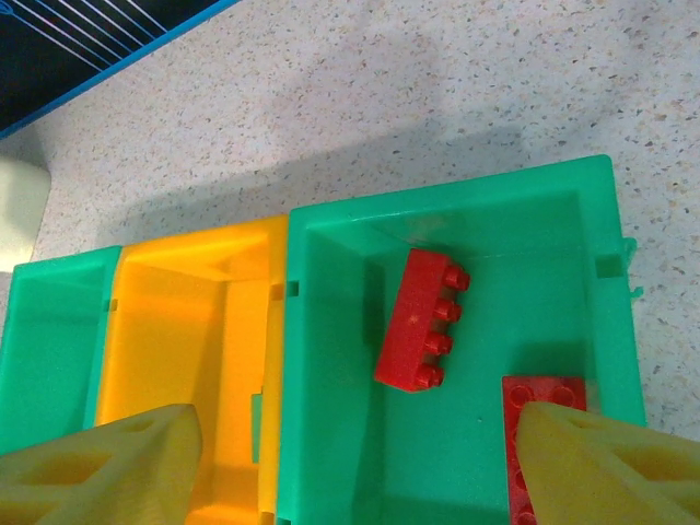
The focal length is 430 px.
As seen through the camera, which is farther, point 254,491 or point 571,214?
point 254,491

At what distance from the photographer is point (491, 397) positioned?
0.202 m

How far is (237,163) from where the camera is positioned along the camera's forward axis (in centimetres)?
32.4

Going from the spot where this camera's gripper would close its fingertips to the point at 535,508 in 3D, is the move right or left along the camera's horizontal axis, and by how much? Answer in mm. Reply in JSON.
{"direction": "right", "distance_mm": 36}

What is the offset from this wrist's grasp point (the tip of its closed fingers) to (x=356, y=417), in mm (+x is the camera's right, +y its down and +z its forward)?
(1, 35, 105)

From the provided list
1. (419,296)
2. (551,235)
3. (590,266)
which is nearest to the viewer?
(590,266)

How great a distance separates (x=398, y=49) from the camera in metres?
0.272

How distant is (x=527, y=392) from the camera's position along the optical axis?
0.175 m

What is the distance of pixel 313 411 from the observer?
0.554 feet

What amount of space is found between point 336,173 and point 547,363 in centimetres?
16.6

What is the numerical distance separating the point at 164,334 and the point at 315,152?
0.492ft

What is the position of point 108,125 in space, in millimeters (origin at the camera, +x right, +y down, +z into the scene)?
(-245, -143, 429)

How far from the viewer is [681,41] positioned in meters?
0.195

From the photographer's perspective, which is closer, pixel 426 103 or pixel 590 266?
pixel 590 266

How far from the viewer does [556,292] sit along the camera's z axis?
196 millimetres

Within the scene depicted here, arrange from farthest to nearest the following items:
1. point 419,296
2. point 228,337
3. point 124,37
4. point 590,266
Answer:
point 124,37, point 228,337, point 419,296, point 590,266

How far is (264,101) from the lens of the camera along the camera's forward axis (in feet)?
1.062

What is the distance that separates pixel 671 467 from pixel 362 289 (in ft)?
0.509

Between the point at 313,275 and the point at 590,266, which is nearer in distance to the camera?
the point at 590,266

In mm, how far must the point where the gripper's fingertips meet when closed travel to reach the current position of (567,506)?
42

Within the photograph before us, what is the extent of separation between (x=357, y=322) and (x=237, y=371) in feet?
0.374

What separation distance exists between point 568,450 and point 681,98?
0.194 metres

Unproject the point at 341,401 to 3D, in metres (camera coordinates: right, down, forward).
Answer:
(-0.004, 0.060, 0.189)

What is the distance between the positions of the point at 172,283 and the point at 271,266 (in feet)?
0.350

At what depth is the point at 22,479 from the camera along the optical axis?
6.3 centimetres

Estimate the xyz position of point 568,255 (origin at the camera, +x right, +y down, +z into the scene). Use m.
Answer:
(0.100, -0.005, 0.196)

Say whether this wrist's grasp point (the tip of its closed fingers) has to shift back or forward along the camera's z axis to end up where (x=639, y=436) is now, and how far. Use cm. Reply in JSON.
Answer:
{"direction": "back", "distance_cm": 2.1}
